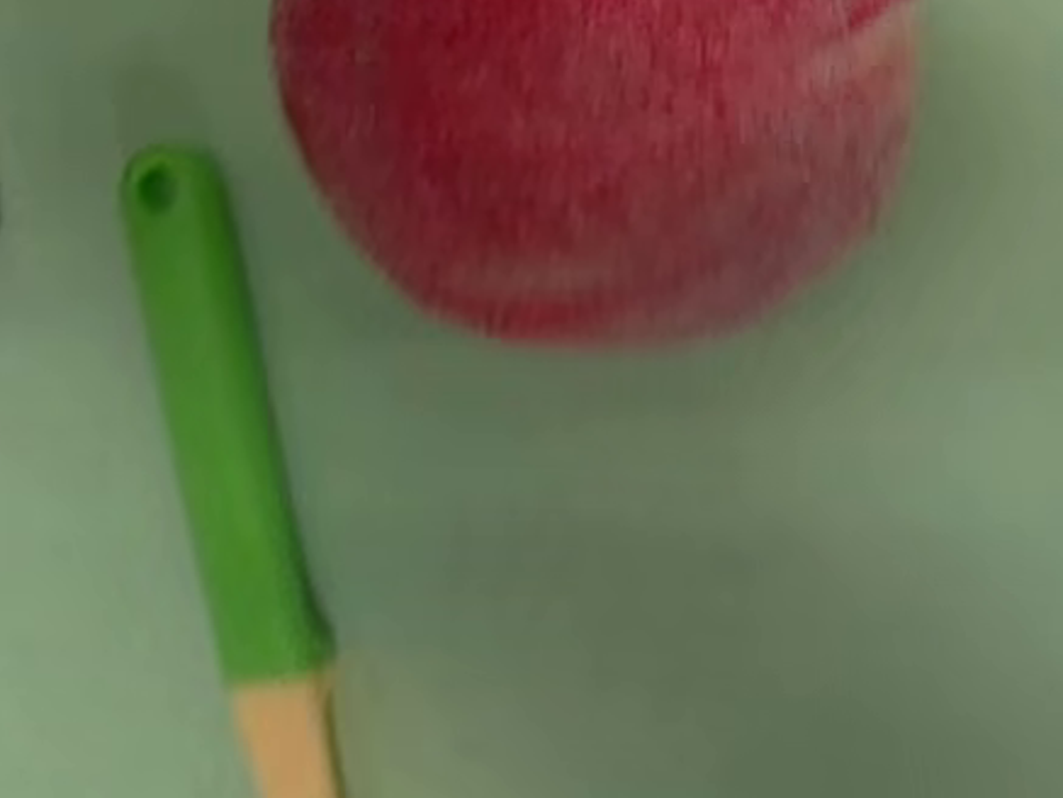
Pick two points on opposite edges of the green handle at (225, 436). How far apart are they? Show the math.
True size ≈ 7.6 cm
Opposite edges: (158, 148), (282, 676)
Size in the image = √((282 − 158)² + (676 − 148)²) = 542 px
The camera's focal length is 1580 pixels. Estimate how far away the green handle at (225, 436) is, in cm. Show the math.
Depth = focal length × true size / size in the image = 1580 × 7.6 / 542 = 22.2 cm
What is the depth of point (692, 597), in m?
0.217
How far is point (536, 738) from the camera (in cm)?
22.9
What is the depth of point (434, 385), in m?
0.222
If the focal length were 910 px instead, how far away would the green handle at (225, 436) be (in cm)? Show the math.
Depth = focal length × true size / size in the image = 910 × 7.6 / 542 = 12.8 cm
